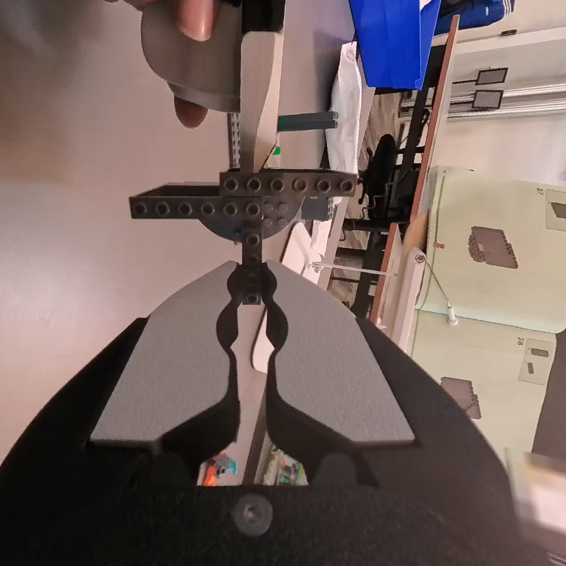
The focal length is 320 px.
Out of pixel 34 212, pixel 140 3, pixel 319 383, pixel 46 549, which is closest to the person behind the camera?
pixel 46 549

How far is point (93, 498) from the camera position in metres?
0.05

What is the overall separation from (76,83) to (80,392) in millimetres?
188

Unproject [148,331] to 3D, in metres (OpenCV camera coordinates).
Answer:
(-0.038, 0.014, 0.087)

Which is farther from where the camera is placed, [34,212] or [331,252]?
[331,252]

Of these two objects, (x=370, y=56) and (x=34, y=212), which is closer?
(x=34, y=212)

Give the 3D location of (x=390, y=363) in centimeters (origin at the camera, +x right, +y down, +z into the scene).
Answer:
(2.6, 2.0, 8.3)

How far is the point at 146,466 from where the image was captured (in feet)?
0.19

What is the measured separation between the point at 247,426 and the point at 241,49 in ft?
1.45

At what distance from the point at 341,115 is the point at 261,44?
16.25 inches

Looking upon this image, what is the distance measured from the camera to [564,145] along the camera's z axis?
4447 mm

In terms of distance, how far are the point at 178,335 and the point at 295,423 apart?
39 mm

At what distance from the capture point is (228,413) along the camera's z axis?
0.07 metres

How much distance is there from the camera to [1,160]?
0.486 feet

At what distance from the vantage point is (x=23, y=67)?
15.1cm

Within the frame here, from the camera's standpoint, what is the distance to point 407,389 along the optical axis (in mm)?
77

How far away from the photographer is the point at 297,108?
0.43m
